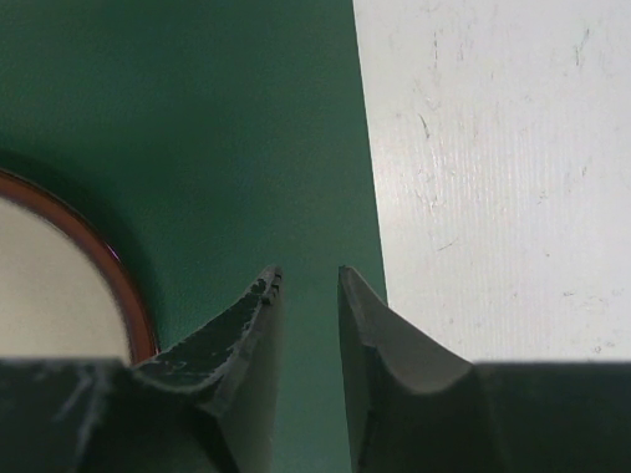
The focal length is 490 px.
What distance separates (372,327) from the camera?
3.78 inches

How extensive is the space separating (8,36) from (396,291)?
228mm

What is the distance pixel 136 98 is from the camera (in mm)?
227

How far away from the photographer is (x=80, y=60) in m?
0.22

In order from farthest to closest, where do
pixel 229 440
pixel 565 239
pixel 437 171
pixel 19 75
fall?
pixel 565 239 > pixel 437 171 > pixel 19 75 > pixel 229 440

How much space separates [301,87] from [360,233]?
8.2 cm

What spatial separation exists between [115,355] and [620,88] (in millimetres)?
318

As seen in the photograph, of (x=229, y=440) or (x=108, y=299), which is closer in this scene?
(x=229, y=440)

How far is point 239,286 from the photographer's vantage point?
25.4 centimetres

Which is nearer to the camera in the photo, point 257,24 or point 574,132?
point 257,24

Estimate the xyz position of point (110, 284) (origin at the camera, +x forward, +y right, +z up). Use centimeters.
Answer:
(22.9, -9.7, -2.3)

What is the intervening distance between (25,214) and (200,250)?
0.08m

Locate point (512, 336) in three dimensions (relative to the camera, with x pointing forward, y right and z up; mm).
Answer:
(297, 120, -61)

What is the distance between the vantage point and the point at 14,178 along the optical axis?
207 mm

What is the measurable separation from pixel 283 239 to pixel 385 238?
57mm

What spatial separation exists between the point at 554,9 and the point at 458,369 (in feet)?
0.87

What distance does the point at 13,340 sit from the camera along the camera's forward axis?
0.23 meters

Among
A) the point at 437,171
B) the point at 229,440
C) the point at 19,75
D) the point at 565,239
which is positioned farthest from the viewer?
the point at 565,239

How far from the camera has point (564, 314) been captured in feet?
0.99

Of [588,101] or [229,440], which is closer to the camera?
[229,440]

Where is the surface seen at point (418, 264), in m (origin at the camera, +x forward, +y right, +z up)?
(0.275, 0.058, -0.016)

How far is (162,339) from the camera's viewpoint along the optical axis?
24.9 centimetres

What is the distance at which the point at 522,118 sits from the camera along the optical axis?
10.71 inches
